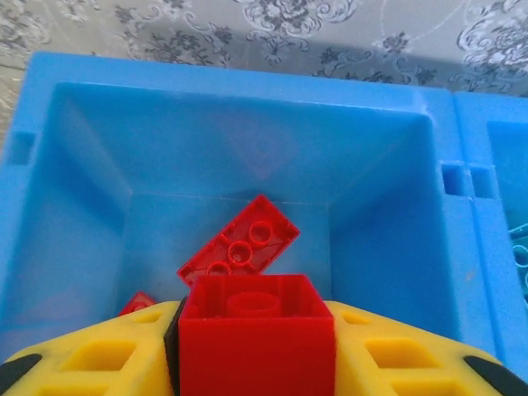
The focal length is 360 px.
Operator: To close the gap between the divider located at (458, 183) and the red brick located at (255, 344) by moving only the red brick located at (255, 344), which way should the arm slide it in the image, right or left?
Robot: right
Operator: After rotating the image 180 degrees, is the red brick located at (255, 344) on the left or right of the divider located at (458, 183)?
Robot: right
